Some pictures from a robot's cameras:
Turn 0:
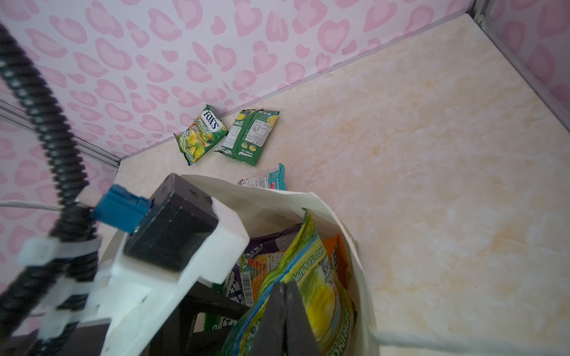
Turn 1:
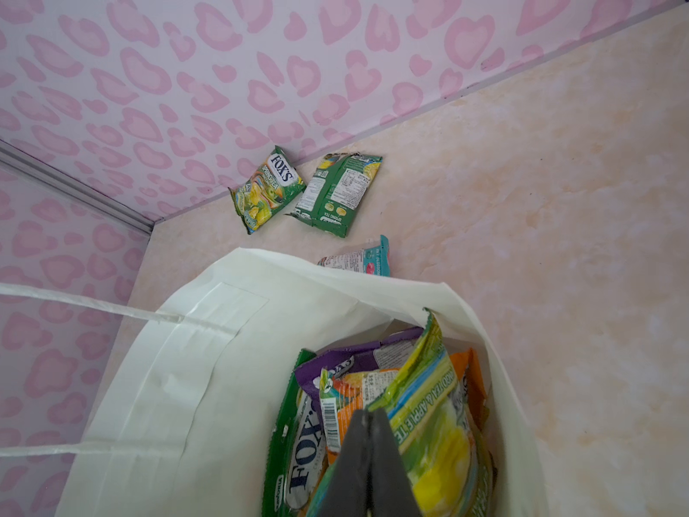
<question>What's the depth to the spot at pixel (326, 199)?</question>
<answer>0.486 meters</answer>
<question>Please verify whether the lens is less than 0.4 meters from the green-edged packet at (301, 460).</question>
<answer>Yep</answer>
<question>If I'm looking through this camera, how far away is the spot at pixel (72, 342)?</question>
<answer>0.708 meters</answer>
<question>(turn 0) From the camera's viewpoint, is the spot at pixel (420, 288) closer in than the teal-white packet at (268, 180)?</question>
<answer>Yep</answer>
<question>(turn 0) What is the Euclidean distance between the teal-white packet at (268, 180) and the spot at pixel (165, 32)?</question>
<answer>0.391 meters</answer>
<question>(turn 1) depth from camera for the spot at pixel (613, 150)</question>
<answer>0.318 meters</answer>
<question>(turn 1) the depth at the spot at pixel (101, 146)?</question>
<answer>0.653 meters</answer>
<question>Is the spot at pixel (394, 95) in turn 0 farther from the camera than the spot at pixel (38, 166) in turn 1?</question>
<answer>Nope</answer>
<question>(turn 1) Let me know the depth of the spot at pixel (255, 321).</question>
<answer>0.215 meters</answer>
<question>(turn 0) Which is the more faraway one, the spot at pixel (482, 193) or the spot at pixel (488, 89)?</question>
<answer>The spot at pixel (488, 89)</answer>
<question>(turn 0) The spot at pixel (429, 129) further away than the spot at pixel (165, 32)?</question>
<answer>Nope</answer>
